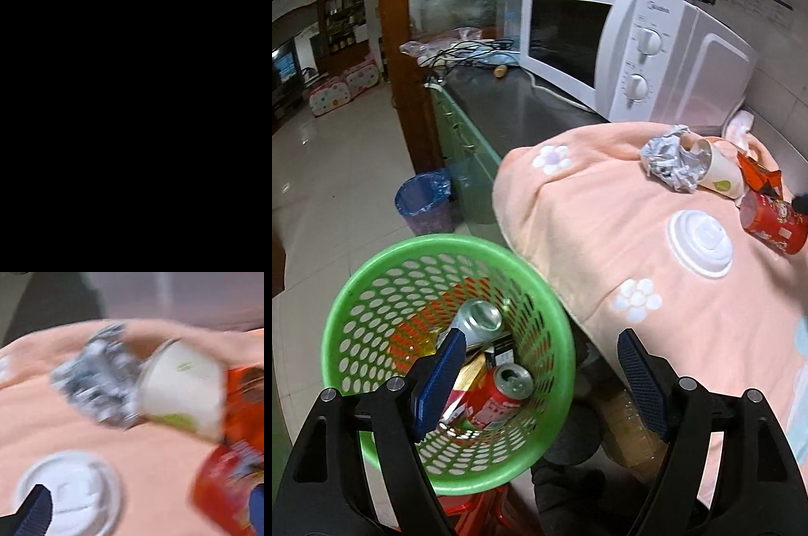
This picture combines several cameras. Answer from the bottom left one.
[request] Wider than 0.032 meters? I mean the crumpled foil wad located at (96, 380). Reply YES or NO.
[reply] YES
